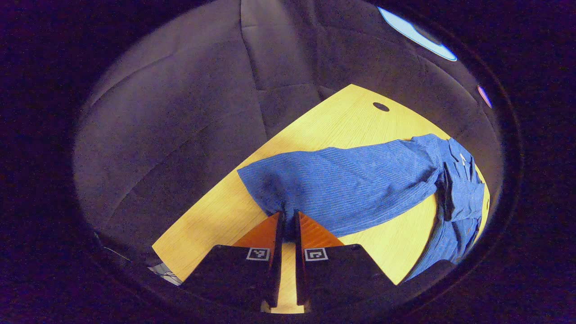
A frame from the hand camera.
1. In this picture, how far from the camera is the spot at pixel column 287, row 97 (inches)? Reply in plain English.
The spot at pixel column 287, row 97 has a depth from the camera of 20.1 in.
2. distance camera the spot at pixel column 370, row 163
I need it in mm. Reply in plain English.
Along the camera's viewing axis, the spot at pixel column 370, row 163 is 179 mm out.
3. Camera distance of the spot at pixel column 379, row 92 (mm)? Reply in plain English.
The spot at pixel column 379, row 92 appears at a camera distance of 351 mm.
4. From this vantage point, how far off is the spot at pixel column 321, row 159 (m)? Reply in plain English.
The z-distance from the camera to the spot at pixel column 321, row 159 is 0.179 m.
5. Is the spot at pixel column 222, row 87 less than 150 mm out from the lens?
no
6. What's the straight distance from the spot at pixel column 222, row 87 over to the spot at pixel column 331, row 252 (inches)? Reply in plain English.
The 3D distance between the spot at pixel column 222, row 87 and the spot at pixel column 331, row 252 comes to 19.2 in.
